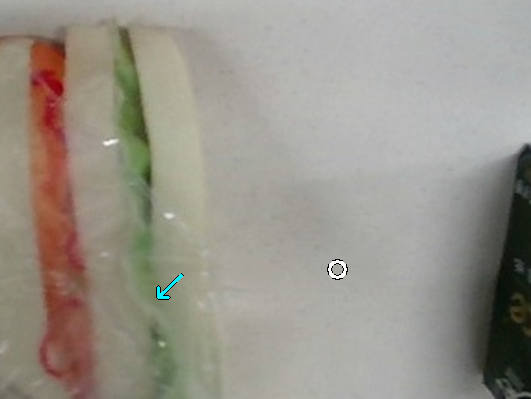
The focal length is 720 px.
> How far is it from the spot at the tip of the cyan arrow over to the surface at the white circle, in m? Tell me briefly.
I'd say 0.090 m.
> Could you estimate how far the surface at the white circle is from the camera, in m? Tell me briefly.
It's about 0.214 m away.
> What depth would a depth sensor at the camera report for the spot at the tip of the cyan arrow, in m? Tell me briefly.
It's about 0.133 m away.
